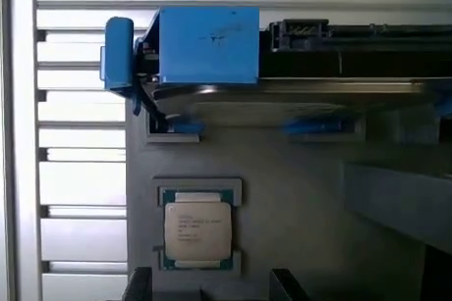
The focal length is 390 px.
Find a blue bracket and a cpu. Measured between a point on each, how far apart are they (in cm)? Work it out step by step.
Blue bracket: pixel (210, 46), depth: about 9.7 cm
Cpu: pixel (198, 230), depth: about 24.0 cm
Offset in the image plane: about 7.0 cm
Depth offset = 24.0 - 9.7 = 14.3 cm
Total distance = sqrt(offset in the image plane^2 + depth offset^2) = sqrt(7.0^2 + 14.3^2) = 15.9 cm
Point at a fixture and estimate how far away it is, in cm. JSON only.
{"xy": [288, 214], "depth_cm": 25.3}
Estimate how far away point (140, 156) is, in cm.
25.2
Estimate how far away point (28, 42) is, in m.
0.25
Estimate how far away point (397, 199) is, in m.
0.18
